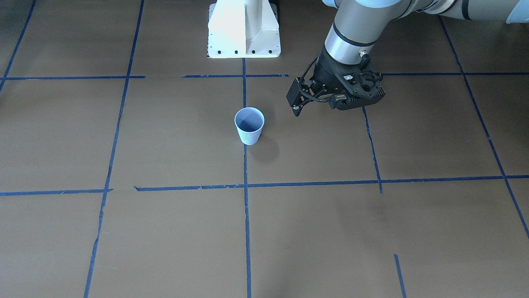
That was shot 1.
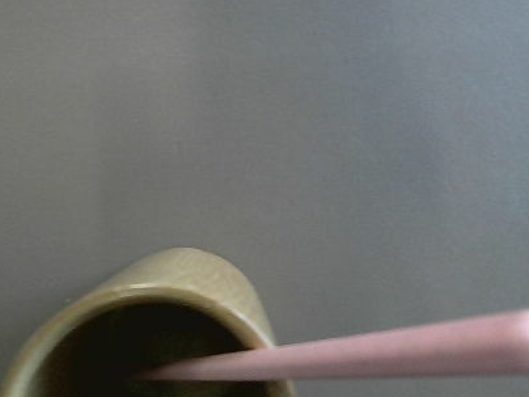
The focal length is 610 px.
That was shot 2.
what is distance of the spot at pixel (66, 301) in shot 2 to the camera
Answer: It's roughly 29.4 cm from the lens.
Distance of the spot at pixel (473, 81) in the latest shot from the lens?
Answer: Depth: 31.0 cm.
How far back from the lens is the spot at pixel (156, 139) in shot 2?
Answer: That's 29.9 cm.
